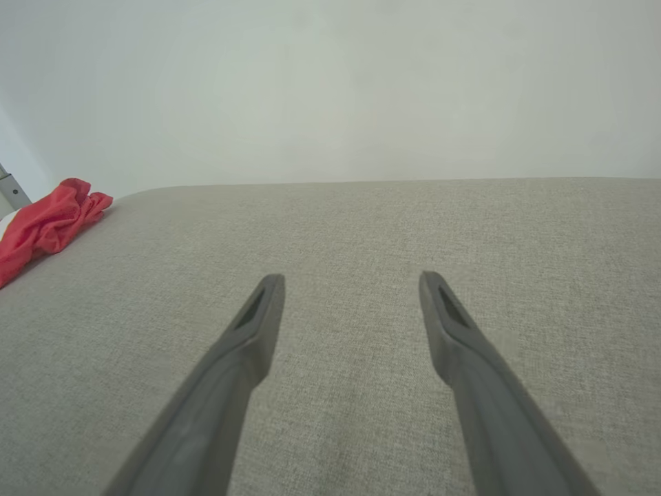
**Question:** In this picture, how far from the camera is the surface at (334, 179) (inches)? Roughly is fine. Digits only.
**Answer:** 25

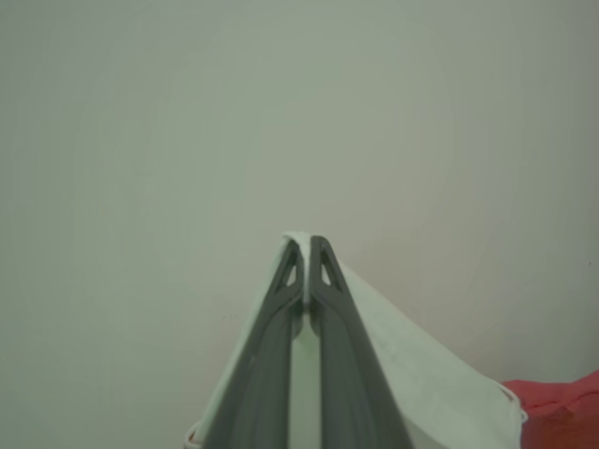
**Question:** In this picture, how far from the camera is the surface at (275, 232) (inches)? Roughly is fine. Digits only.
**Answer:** 12

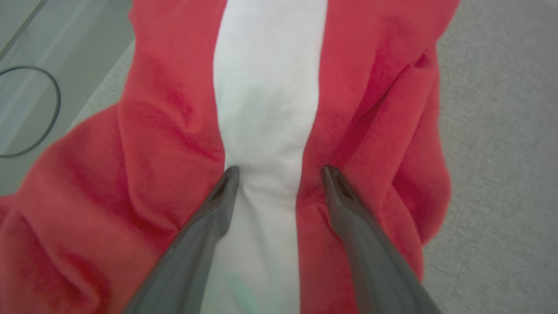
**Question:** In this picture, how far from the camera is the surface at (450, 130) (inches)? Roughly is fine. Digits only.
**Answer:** 4

